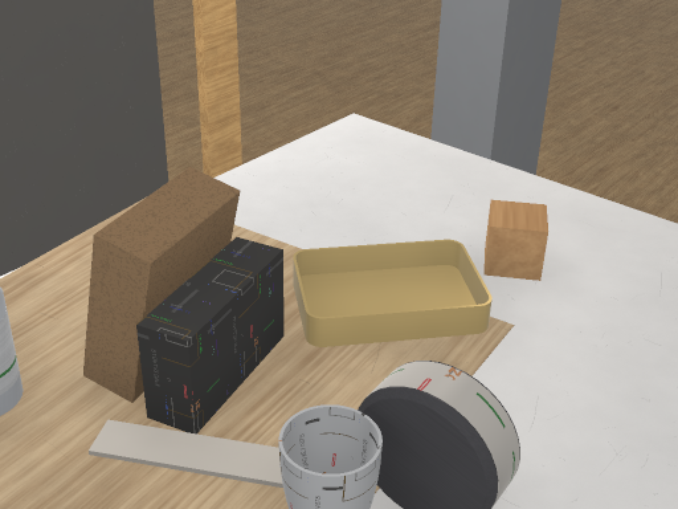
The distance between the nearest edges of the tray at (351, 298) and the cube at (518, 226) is 16 mm.
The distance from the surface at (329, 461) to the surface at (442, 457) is 67 mm.
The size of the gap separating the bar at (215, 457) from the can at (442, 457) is 45 mm.
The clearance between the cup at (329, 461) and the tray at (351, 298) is 134 mm.
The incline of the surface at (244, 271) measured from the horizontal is 0°.
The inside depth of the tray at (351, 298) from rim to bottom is 22 mm.
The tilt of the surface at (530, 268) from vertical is 0°.
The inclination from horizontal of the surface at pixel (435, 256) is 90°.
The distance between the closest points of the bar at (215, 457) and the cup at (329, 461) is 19 mm.
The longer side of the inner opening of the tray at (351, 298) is 127 mm.
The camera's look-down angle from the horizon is 32°.
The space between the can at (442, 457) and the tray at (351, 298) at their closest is 107 mm.
